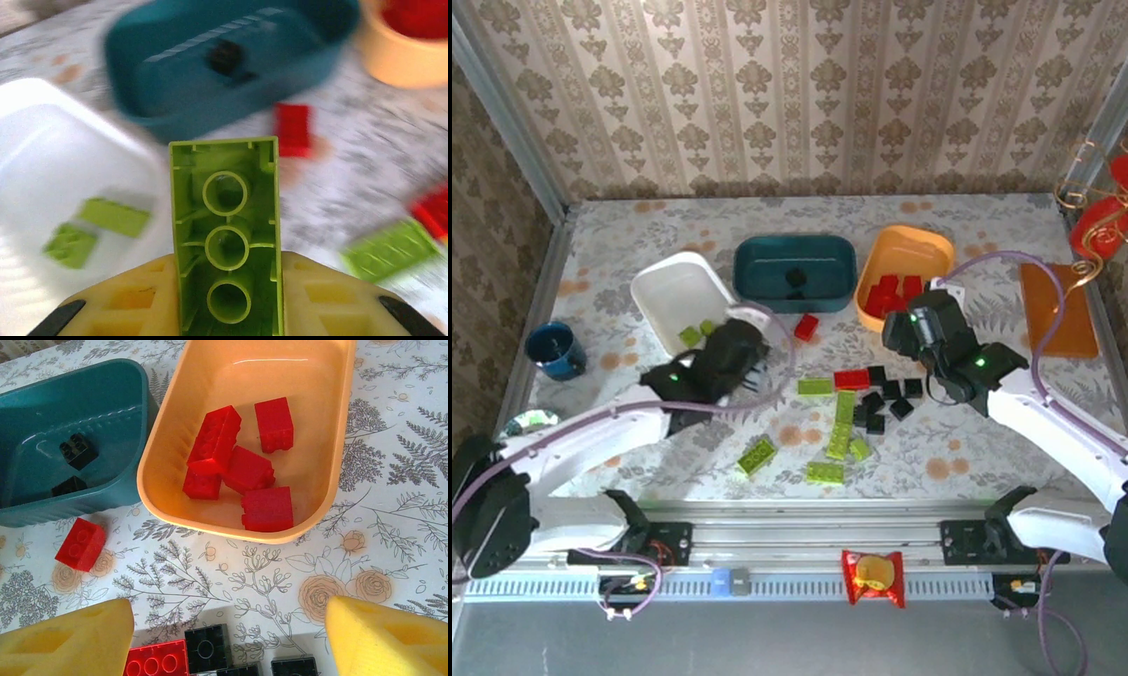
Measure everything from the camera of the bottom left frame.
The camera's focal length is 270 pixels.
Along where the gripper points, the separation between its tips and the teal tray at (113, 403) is 30 cm.
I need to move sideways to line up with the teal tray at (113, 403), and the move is 14 cm left.
